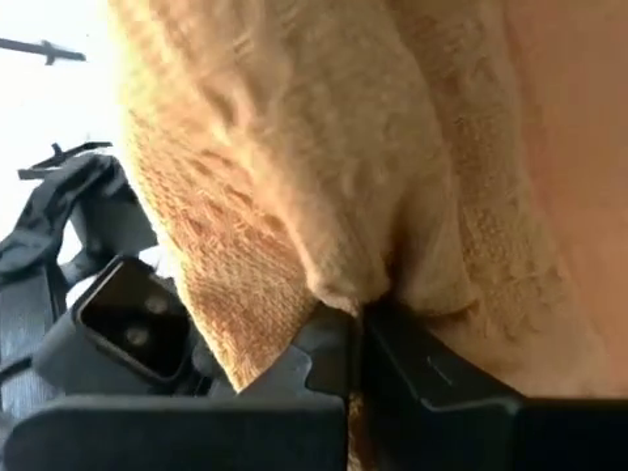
Depth to the point at (258, 292), please.
approximately 9.5 centimetres
Depth of the point at (298, 381) from the viewer?
approximately 6.0 centimetres
Which one's further back, the point at (100, 291) or the point at (213, 232)?
the point at (100, 291)
I want to know how far the point at (156, 194) is from the camera.
approximately 8.9 centimetres
Can you tell how far the point at (385, 444) is from the camera?
approximately 8.0 centimetres
